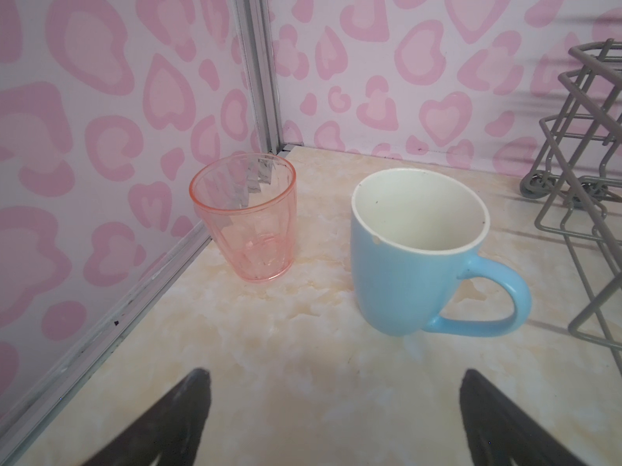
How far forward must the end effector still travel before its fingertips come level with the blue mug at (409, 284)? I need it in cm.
About 6.3 cm, forward only.
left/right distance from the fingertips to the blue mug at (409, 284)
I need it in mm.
Best guess: 47 mm to the right.
